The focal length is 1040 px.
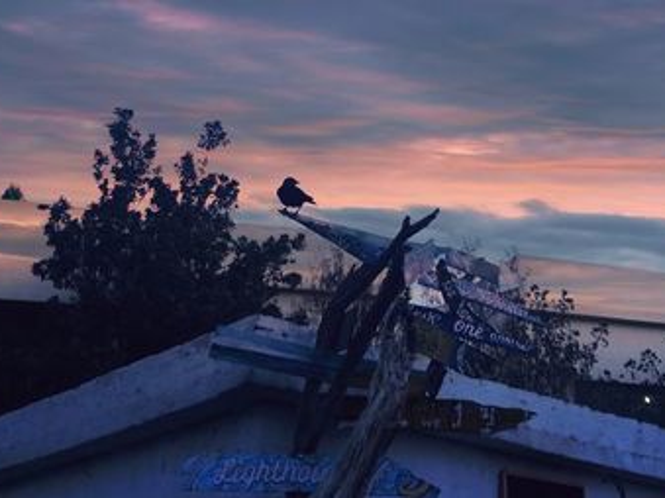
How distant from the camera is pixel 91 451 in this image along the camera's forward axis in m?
10.7

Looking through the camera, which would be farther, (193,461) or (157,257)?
(157,257)

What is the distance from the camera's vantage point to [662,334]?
2576cm

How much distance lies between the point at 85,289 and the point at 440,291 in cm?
1153

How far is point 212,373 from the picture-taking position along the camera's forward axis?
9.88 meters

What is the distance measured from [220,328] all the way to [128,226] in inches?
428

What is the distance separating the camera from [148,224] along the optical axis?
2019 centimetres

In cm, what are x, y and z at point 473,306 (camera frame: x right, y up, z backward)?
(129, -53, -946)

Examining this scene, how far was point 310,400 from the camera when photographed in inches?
372

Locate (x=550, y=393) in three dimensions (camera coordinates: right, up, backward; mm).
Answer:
(4308, -2865, -20308)

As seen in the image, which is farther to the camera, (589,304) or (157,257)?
(589,304)

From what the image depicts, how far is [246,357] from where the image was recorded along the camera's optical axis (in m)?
9.44

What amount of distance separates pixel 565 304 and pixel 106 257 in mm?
10386

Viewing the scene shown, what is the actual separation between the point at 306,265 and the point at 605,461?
557 inches

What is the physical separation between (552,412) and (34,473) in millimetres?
5415

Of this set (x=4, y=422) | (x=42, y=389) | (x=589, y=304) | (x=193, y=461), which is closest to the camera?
(x=193, y=461)

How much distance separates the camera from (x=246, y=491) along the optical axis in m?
9.03

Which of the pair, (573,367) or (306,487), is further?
(573,367)

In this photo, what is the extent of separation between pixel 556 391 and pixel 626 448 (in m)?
9.18

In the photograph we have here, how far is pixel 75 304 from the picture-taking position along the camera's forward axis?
19.7m

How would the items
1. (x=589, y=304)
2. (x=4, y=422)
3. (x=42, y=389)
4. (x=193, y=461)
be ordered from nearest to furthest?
(x=193, y=461)
(x=4, y=422)
(x=42, y=389)
(x=589, y=304)

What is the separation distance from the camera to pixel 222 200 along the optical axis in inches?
831

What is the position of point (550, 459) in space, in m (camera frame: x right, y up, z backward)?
(2.38, -2.31, -11.20)
